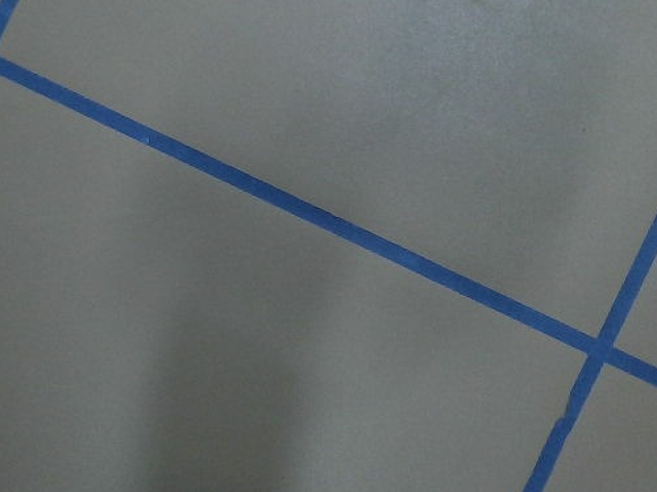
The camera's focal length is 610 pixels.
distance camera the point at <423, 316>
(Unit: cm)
Estimated at 35.3 centimeters.

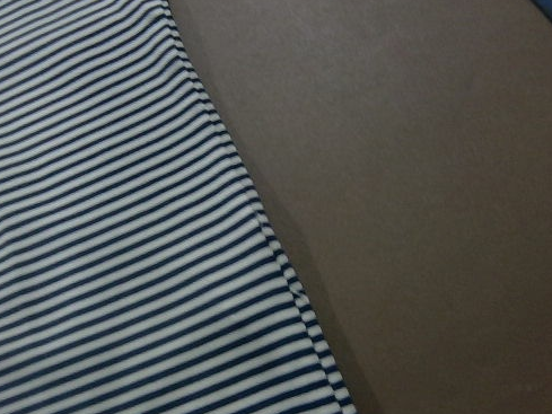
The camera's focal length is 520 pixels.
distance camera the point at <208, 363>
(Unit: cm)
Estimated at 20.6 centimeters.

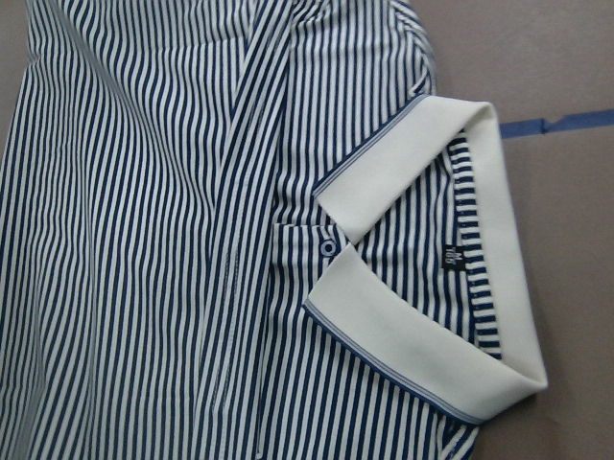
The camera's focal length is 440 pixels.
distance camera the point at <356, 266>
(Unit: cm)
Estimated at 27.0 centimeters.

